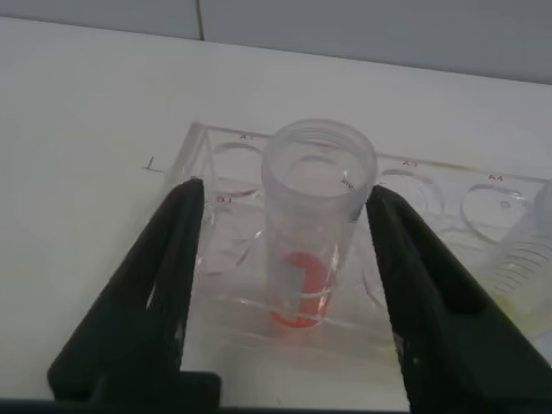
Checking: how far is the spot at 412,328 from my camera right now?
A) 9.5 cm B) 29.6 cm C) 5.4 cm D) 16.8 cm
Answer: A
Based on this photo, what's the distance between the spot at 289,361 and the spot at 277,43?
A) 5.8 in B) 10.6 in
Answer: B
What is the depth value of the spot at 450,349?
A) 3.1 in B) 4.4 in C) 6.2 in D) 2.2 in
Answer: A
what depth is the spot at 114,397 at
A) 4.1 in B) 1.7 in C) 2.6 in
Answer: C
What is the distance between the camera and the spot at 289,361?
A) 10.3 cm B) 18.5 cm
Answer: B
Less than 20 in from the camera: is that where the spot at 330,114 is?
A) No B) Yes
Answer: B
